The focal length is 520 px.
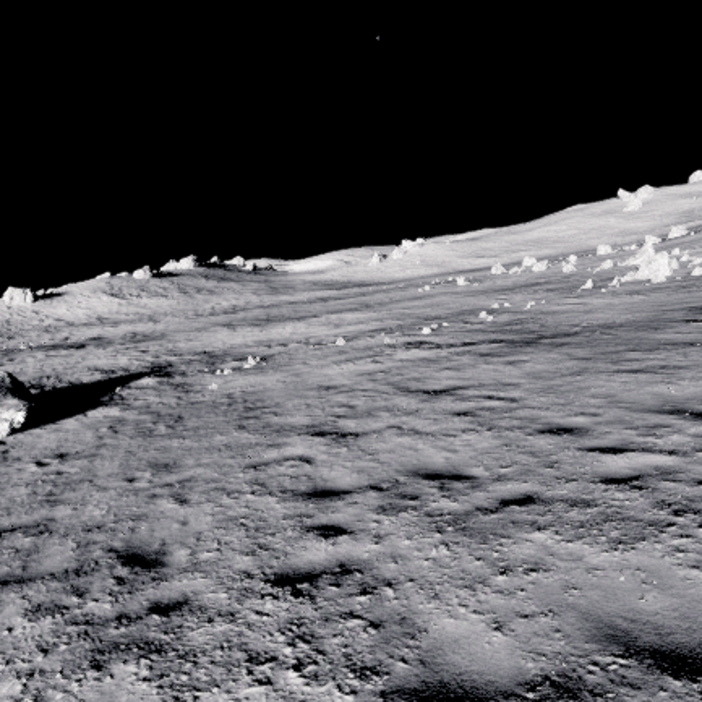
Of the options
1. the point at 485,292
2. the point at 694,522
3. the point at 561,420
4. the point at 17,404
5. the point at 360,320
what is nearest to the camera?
the point at 694,522

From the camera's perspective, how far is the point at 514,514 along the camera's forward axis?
5.78 metres

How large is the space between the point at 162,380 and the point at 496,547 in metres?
20.2

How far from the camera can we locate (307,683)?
12.1 feet

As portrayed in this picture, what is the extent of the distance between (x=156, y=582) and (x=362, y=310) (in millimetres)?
33764

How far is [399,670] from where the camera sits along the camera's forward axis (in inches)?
145

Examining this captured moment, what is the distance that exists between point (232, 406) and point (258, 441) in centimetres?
469

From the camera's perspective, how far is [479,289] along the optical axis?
41.7 metres

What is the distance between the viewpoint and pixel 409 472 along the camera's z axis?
7.58 meters

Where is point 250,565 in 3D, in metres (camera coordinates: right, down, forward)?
(-1.14, 2.45, 5.64)

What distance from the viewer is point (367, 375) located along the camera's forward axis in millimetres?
15791

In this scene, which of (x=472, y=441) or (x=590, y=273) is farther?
(x=590, y=273)

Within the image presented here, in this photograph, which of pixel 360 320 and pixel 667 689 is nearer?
pixel 667 689

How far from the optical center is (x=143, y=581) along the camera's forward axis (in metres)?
5.69

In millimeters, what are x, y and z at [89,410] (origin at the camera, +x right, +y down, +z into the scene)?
(-9177, 2216, 18161)

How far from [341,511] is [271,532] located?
0.94m

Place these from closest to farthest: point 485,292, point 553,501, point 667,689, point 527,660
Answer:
point 667,689
point 527,660
point 553,501
point 485,292

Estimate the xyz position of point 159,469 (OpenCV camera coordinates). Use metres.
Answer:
(-3.77, 2.38, 10.02)

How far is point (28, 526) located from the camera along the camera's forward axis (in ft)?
26.7

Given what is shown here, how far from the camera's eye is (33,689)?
416 cm

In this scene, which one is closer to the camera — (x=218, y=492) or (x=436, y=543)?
(x=436, y=543)

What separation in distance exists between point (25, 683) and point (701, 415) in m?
9.26

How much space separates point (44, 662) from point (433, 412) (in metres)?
7.70
